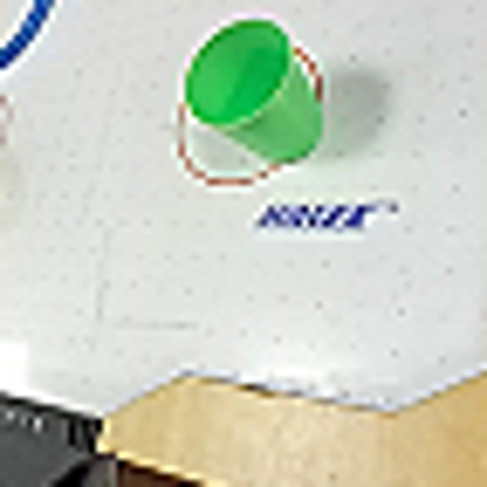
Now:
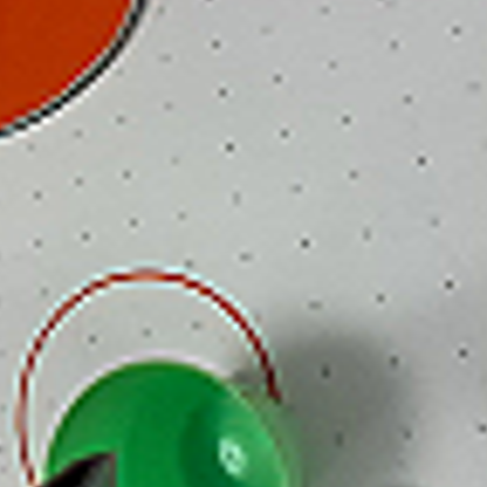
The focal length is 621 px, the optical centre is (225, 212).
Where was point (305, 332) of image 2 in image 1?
[344, 71]
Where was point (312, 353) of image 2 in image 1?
[343, 82]
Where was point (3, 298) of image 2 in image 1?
[189, 53]
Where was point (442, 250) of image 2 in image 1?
[430, 30]
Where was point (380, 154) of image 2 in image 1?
out of view
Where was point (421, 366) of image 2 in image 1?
[399, 88]
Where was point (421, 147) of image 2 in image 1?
out of view
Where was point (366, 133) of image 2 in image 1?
out of view
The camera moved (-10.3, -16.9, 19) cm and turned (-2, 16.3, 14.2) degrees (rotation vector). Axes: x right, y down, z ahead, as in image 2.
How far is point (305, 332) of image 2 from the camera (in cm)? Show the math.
In image 1: (344, 71)
Lens distortion: small
Without the rotation = (344, 71) rotated by (2, -16.3, -14.2) degrees = (127, 46)
Parallax in y = 46 - 332 = -286 px
Pixels from centre = 46 - 212 = -166 px
Depth = (focal length * move down - pixels from centre * move ahead) / parallax = (621 * (-16.9) - (-166) * 19) / (-286) = (-10494.9 - (-3154)) / (-286) = -7340.9 / (-286) = 25.7 cm
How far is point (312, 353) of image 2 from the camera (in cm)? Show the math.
In image 1: (343, 82)
Lens distortion: small
Without the rotation = (343, 82) rotated by (2, -16.3, -14.2) degrees = (128, 57)
Parallax in y = 57 - 353 = -296 px
Pixels from centre = 57 - 212 = -155 px
Depth = (focal length * move down - pixels from centre * move ahead) / parallax = (621 * (-16.9) - (-155) * 19) / (-296) = (-10494.9 - (-2945)) / (-296) = -7549.9 / (-296) = 25.5 cm
